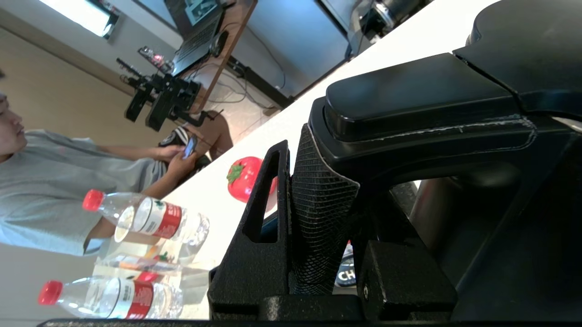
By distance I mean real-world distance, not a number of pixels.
Euclidean the spot at pixel (43, 29)–the spot at pixel (198, 205): 2.94 metres.
the spot at pixel (198, 205) distance from lens: 0.63 metres.
Euclidean distance the spot at pixel (81, 289) to the spot at pixel (55, 121): 2.27 metres.
